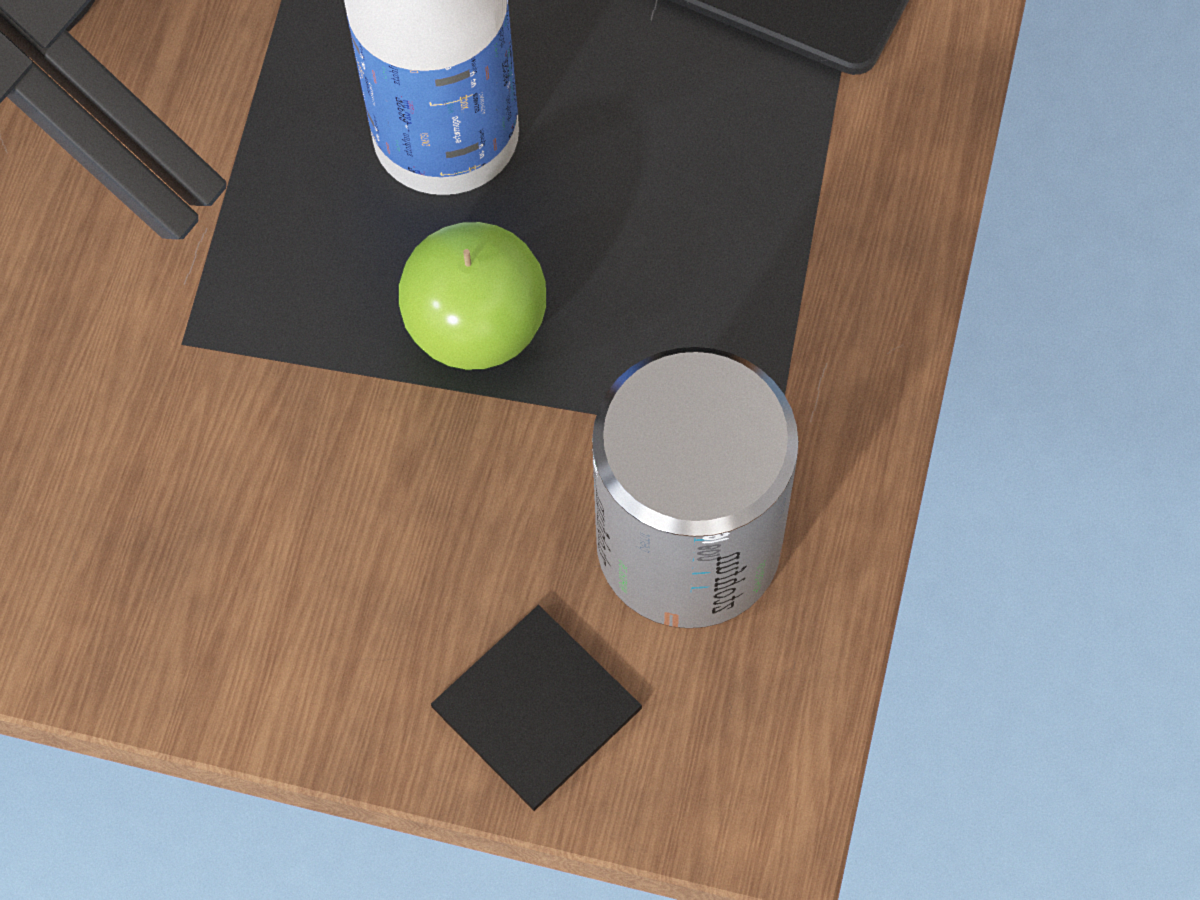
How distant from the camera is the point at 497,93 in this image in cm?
93.3

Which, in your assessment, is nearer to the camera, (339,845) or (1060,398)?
(339,845)

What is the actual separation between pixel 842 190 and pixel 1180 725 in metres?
0.665

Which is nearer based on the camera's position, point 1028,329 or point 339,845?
point 339,845

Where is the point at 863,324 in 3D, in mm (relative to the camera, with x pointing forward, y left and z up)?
(955, -110, 53)

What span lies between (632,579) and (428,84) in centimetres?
21.2

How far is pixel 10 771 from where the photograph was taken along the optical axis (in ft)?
4.941

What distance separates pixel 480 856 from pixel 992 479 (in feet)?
1.433

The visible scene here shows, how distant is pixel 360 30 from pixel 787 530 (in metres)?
0.260

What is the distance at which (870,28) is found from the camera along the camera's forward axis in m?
1.002

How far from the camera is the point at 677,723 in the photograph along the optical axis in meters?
0.888

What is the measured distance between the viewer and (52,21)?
1.828ft

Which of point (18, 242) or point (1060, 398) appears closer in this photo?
point (18, 242)

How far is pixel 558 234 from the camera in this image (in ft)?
3.194

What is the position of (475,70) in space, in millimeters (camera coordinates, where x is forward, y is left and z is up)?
(903, 49, 150)

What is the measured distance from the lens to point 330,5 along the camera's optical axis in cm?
102.1

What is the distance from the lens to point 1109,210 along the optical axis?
1660mm
